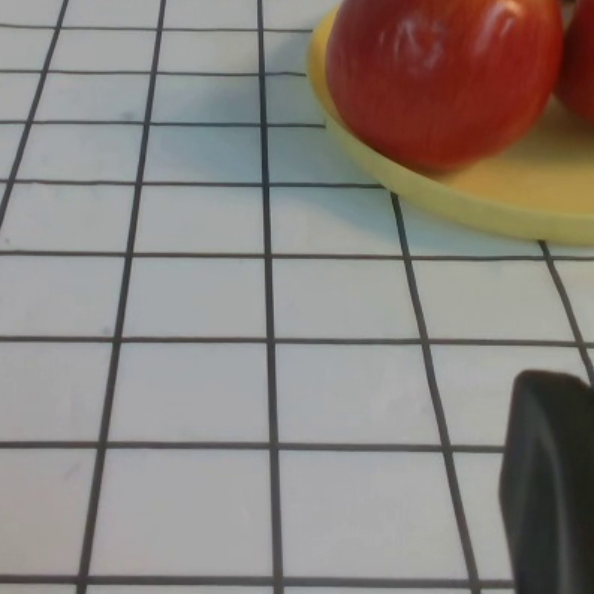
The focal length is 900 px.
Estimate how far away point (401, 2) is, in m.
0.300
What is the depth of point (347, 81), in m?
0.321
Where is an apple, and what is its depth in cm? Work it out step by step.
Location: (445, 44)
Edge pixels: (343, 2), (545, 103)
Size in the image = sqrt((545 - 343)^2 + (103 - 2)^2) = 226 px
Actual size ≈ 7.9 cm
Distance from the camera = focal length * actual size / size in the image = 900 * 7.9 / 226 = 31.5 cm
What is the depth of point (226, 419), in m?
0.262
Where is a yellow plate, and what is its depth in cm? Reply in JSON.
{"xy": [575, 183], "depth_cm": 34.0}
